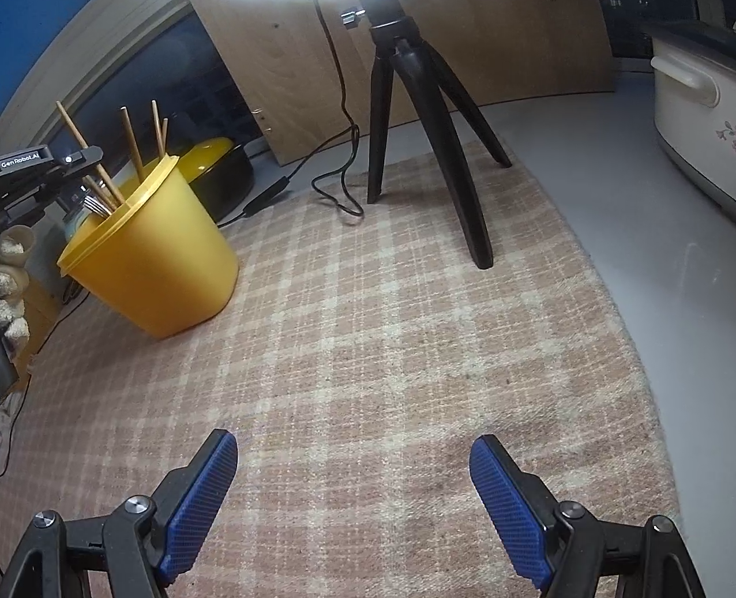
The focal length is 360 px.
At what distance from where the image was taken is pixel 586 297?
0.196m

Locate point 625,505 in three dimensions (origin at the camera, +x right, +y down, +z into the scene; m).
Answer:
(0.127, 0.093, 0.115)

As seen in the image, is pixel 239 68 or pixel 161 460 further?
pixel 239 68

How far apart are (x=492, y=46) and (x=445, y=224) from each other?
317 millimetres

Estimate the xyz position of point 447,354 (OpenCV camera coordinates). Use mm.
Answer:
(49, 33, 210)

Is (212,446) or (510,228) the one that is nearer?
(212,446)

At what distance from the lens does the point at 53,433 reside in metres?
0.312

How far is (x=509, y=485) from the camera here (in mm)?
80

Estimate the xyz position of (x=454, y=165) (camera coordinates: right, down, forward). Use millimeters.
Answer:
(57, -89, 218)

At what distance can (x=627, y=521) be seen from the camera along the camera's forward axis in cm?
10.9

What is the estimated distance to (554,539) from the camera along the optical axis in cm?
6.0

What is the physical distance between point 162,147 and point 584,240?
35.5 cm

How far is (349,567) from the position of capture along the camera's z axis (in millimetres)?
144

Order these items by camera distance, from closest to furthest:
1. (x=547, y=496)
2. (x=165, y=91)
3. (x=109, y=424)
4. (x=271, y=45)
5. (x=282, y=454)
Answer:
(x=547, y=496)
(x=282, y=454)
(x=109, y=424)
(x=271, y=45)
(x=165, y=91)

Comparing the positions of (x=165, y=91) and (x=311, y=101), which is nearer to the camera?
(x=311, y=101)

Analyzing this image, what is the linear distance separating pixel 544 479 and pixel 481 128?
0.272 m

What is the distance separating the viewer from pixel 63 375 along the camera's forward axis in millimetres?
395

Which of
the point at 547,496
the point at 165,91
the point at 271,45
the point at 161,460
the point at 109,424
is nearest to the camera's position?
the point at 547,496

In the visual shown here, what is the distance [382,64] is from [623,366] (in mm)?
247

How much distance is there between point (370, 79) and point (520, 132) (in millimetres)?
212

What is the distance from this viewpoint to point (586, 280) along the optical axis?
8.01 inches

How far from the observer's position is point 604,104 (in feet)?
1.182
